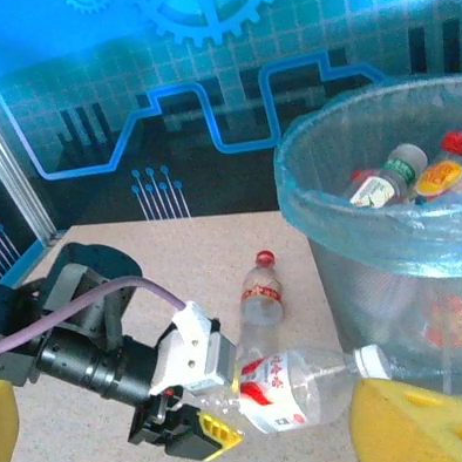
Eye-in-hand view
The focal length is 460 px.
[request] Compute the lateral displacement of the bin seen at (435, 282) from the center of the fingertips. [centimeters]
[reply] Right: 22.6 cm.
[request] Please estimate how far the bottle seen at (294, 389) lies ahead of the gripper tips along its pointing axis. [centimeters]
[reply] 22.0 cm.
[request] How far apart sideways are the gripper tips and the bottle seen at (294, 389), and in what direction, in centimeters?
[reply] Right: 9.9 cm.
[request] distance from camera to the bin, in centimeters?
[reply] 40.0 cm.
